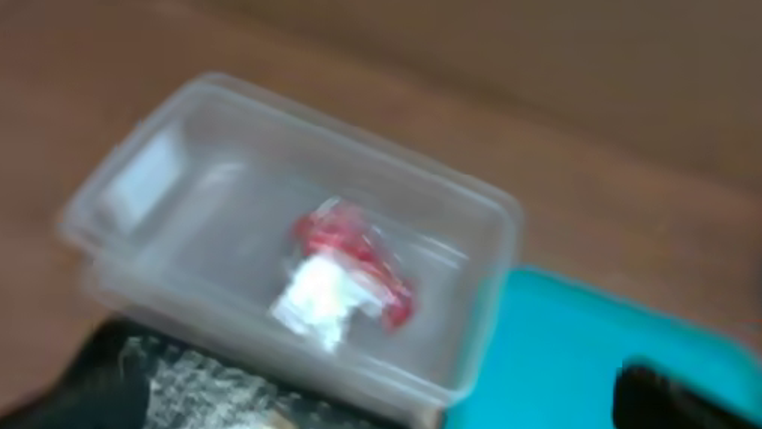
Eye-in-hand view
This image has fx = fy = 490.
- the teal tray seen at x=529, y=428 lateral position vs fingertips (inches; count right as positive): 5.0
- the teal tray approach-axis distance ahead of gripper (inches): 8.8
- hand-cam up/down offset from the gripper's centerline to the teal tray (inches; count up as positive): -11.2
